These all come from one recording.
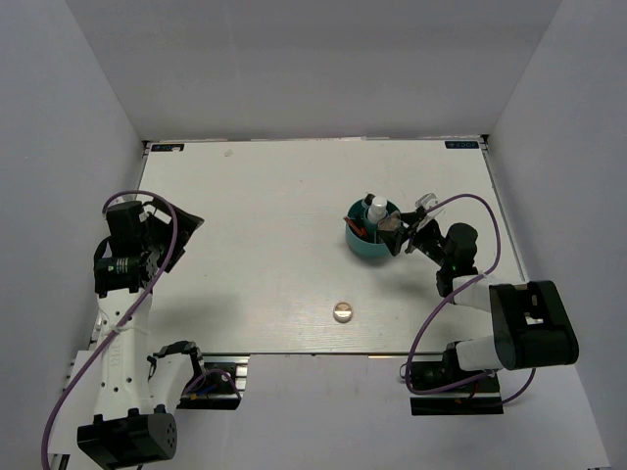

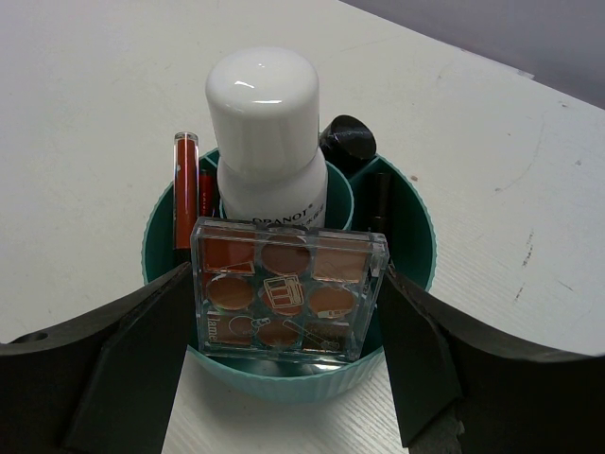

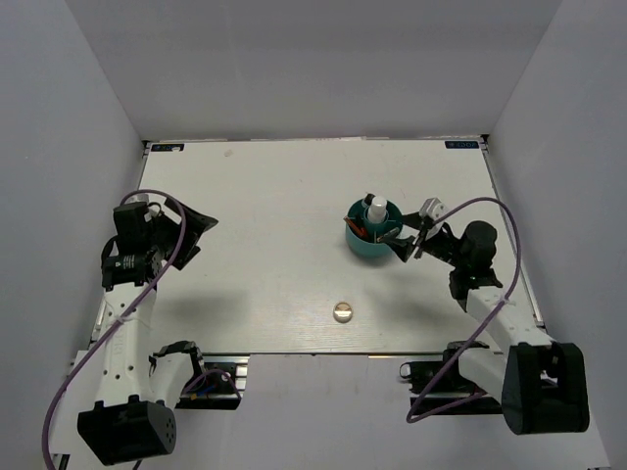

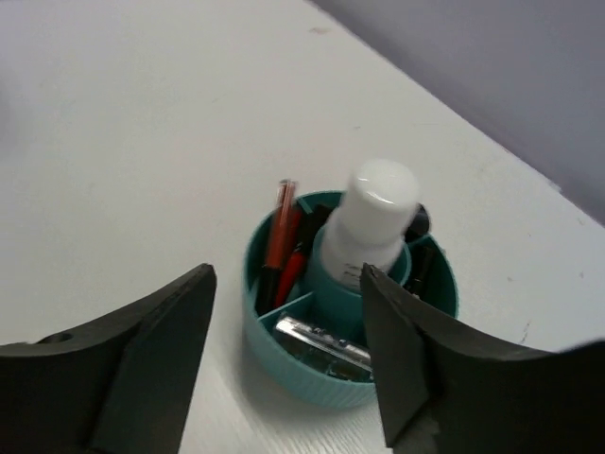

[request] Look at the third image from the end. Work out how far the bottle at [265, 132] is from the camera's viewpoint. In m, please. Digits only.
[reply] 0.11
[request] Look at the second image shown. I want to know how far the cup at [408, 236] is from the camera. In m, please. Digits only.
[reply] 0.21
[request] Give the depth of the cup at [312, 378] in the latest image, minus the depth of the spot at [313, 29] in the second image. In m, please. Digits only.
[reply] -0.25
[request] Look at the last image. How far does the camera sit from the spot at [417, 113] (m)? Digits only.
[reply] 0.55
